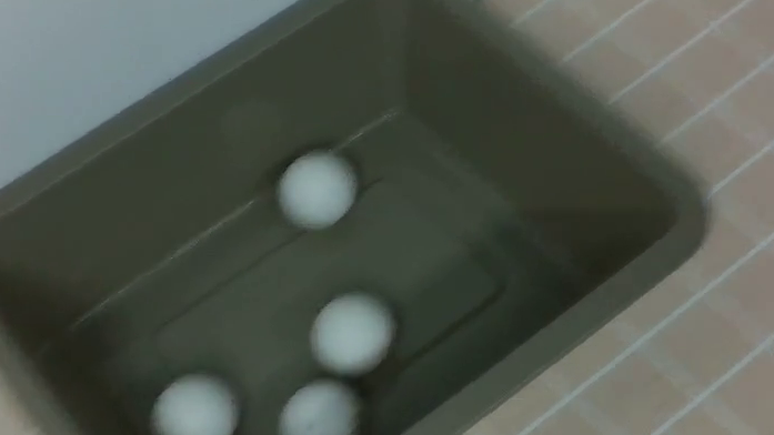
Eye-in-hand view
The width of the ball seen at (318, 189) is 4 cm.
